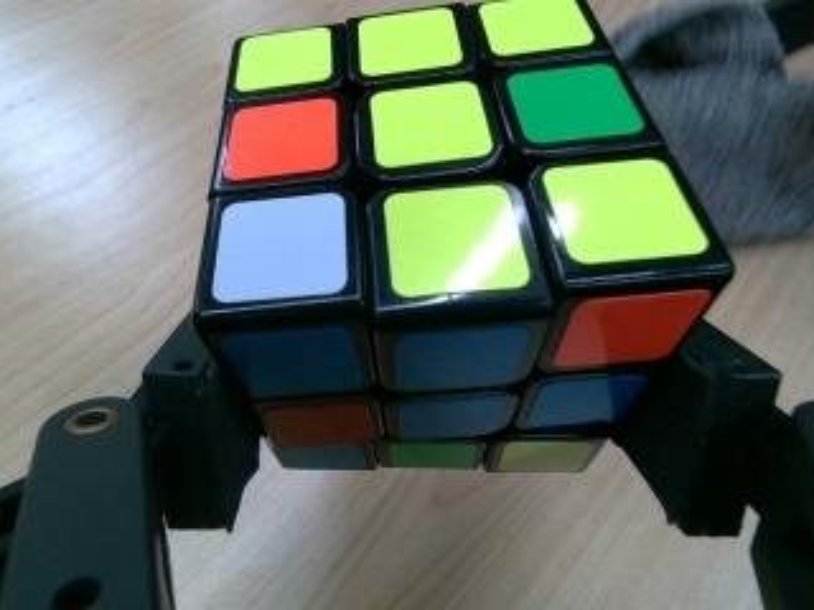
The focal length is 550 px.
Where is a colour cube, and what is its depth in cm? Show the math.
Position in the image: (466, 260)
Edges: (207, 236), (713, 236)
Size in pixels = 713 - 207 = 506 px
Actual size ≈ 6.1 cm
Depth = focal length * actual size / size in pixels = 550 * 6.1 / 506 = 6.6 cm
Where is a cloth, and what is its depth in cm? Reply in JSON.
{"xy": [792, 179], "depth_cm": 21.4}
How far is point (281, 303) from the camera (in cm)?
6.5
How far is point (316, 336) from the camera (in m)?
0.07
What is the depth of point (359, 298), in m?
0.07
